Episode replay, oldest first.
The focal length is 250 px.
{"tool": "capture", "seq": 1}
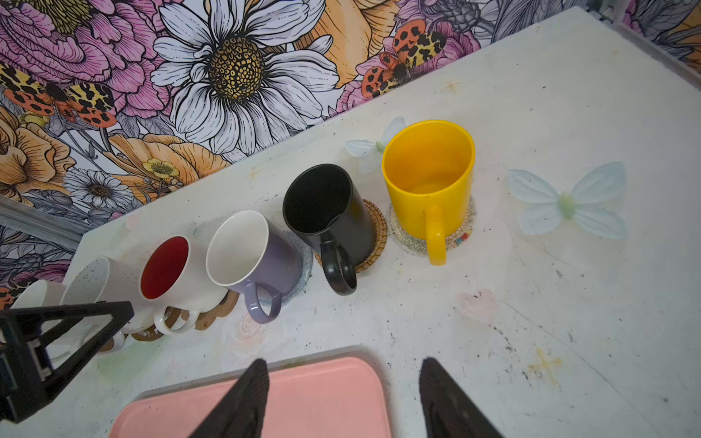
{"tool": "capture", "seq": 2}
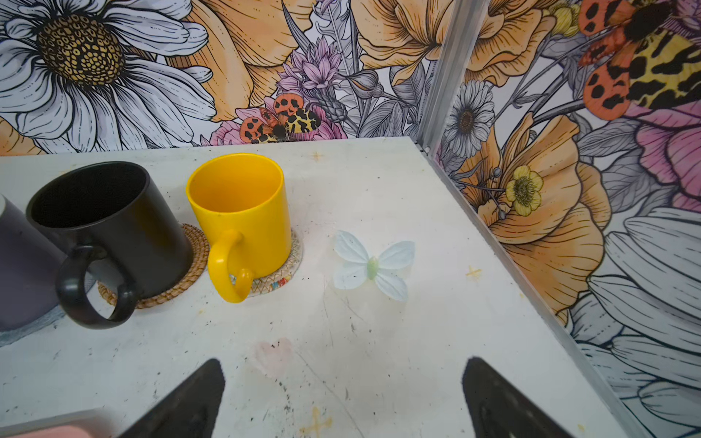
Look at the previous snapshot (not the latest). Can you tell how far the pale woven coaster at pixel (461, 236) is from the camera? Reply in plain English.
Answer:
0.281 m from the camera.
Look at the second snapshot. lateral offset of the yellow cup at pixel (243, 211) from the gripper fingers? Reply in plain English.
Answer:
0.076 m to the left or so.
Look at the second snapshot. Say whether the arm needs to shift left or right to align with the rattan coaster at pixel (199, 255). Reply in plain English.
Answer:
The rattan coaster at pixel (199, 255)? left.
